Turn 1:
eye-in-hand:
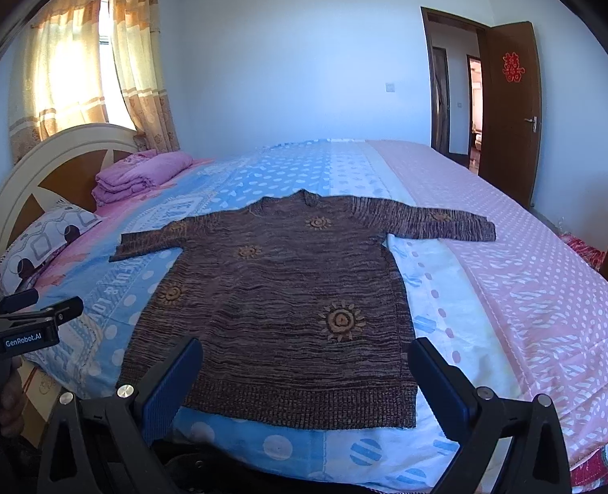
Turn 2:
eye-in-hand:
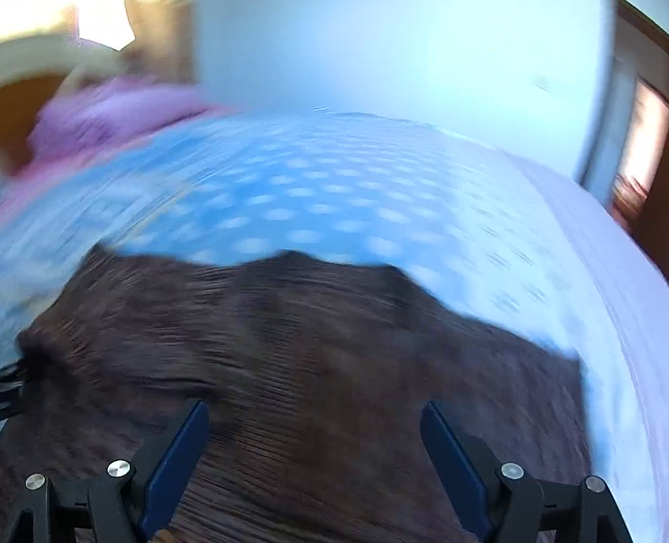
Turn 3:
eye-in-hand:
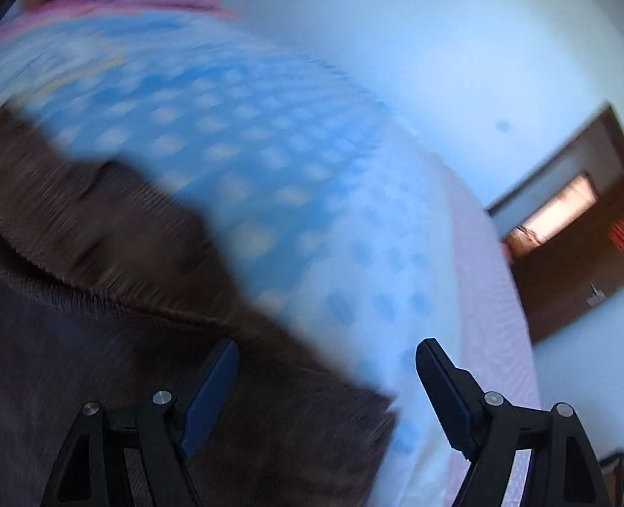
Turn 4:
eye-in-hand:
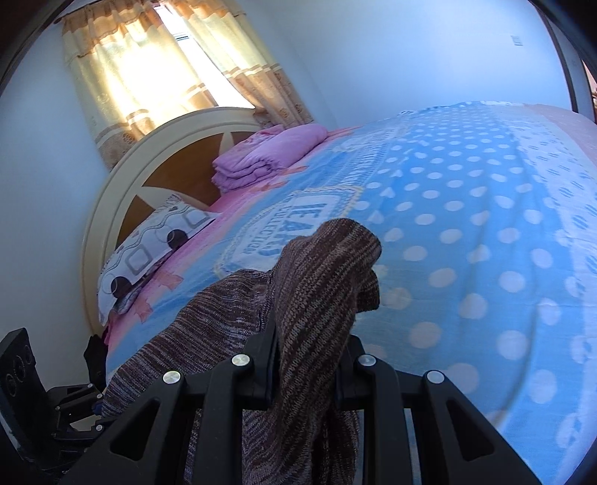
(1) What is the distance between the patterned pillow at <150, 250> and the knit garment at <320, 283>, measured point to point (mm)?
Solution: 777
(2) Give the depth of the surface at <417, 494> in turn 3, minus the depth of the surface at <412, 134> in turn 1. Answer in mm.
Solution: -1982
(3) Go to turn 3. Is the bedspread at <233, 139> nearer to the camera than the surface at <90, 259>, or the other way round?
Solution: surface at <90, 259>
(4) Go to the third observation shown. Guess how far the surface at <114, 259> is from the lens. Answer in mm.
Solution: 134
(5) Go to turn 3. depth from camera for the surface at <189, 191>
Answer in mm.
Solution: 203
